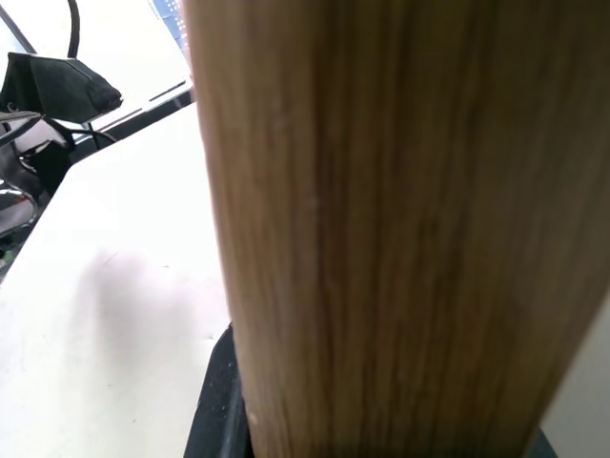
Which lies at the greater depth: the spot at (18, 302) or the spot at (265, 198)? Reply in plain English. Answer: The more distant is the spot at (18, 302).
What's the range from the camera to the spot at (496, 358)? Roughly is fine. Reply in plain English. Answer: Somewhere near 7 centimeters.
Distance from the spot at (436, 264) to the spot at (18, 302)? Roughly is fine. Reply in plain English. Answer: That's roughly 30 centimeters.
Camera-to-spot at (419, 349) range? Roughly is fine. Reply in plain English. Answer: The camera is 7 centimeters from the spot at (419, 349).
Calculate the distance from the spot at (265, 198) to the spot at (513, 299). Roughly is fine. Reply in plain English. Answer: Around 4 centimeters.
